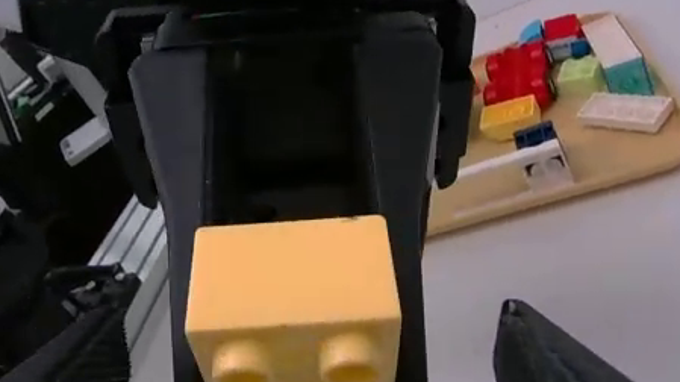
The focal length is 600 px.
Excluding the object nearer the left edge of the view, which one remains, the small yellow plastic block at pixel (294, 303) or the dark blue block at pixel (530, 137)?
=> the dark blue block
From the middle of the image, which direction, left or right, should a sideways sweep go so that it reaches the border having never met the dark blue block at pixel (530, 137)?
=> left
